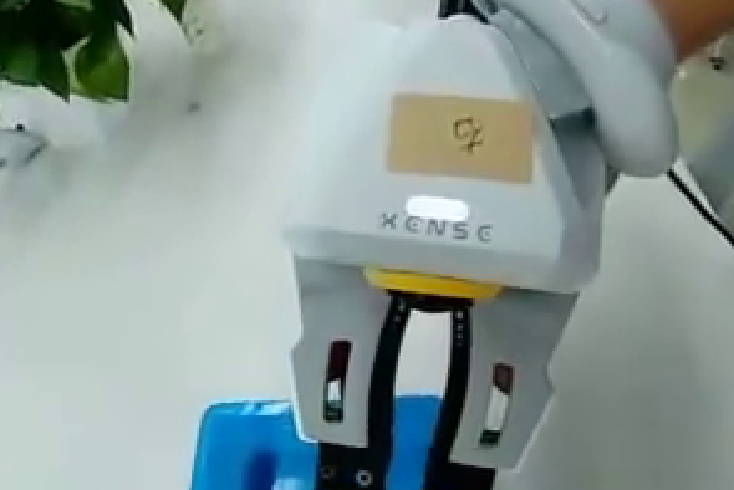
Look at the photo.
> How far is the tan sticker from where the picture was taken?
Its depth is about 9cm.
